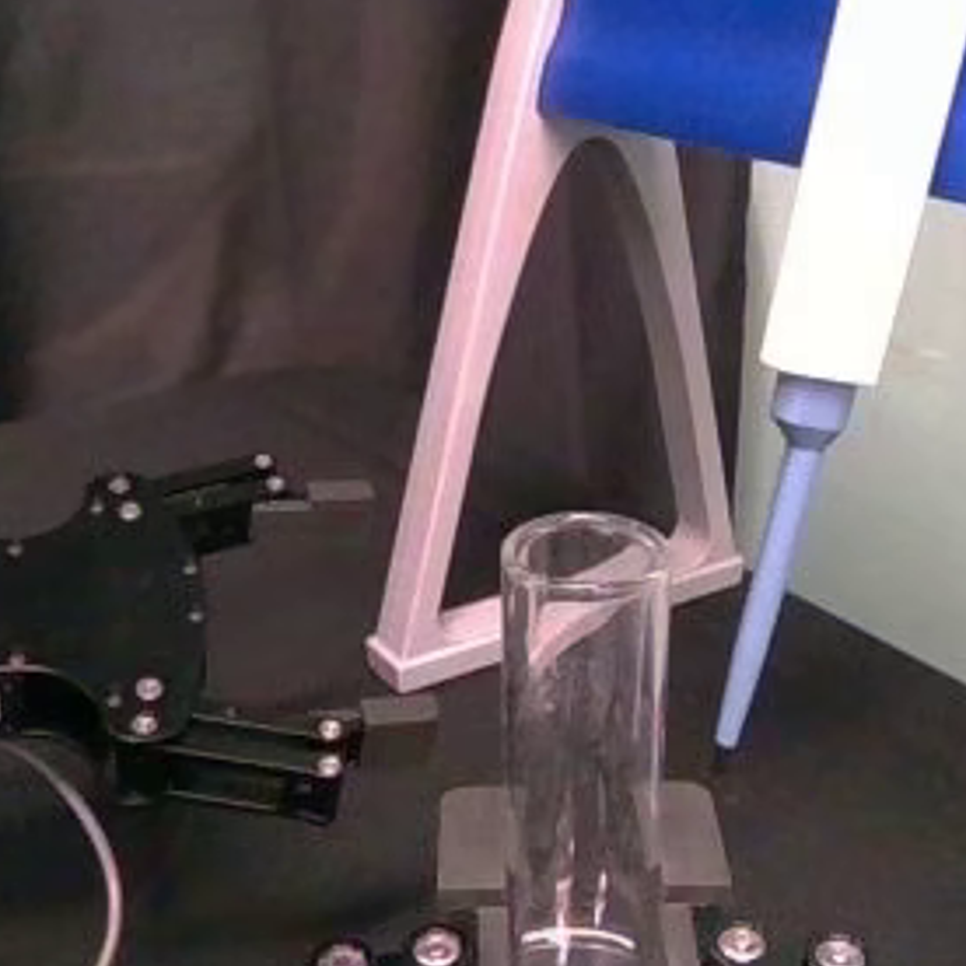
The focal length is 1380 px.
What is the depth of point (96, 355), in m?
0.783
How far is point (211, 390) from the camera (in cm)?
80.3
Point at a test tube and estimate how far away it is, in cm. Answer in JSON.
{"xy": [586, 719], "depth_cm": 14.0}
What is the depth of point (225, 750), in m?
0.317
